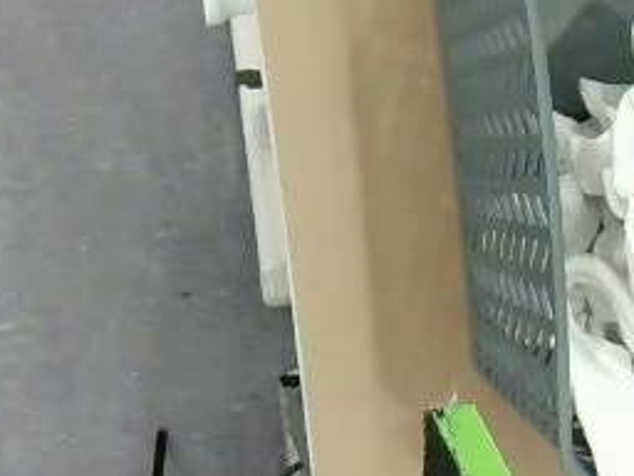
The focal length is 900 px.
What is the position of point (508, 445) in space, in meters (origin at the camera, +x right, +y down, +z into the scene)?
(0.100, 0.107, 0.450)

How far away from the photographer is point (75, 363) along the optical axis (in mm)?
1286

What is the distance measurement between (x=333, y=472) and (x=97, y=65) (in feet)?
3.090

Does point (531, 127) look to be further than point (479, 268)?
No

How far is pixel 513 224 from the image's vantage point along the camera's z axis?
1.200 feet

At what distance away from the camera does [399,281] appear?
442 millimetres

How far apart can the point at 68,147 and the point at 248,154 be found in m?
0.264

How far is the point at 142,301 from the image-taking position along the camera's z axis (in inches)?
50.92

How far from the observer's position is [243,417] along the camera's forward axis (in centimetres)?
133.4

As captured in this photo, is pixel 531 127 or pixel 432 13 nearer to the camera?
pixel 531 127

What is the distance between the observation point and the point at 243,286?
1.316 m

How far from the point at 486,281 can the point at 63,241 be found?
96.3 centimetres

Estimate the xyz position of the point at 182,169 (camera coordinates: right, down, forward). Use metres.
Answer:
(-0.194, -0.098, 1.285)

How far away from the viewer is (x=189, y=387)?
4.320ft

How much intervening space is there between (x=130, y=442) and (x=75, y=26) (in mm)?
625

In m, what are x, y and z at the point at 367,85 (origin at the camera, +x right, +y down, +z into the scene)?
(0.025, -0.073, 0.431)

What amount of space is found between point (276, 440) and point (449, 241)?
95.8 cm

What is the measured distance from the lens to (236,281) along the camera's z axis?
131.3cm

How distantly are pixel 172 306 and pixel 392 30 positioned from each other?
0.927 metres

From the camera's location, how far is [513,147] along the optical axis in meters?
0.353
